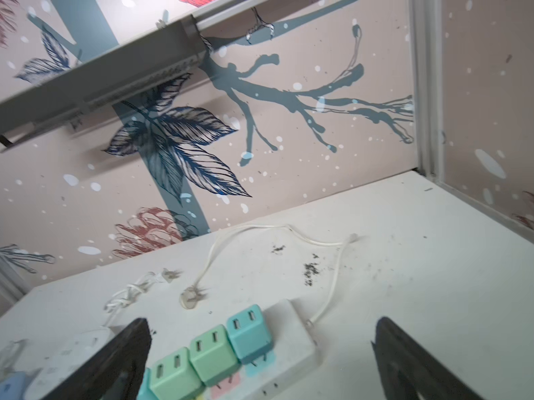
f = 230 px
Prompt: How wide does the hand have to open to take the pale blue socket block near <250, 337>? Answer in meters.
Response: 0.040

Prompt: I'd like the distance from the camera to the pale blue socket block near <250, 337>. Answer in meters.
Response: 0.241

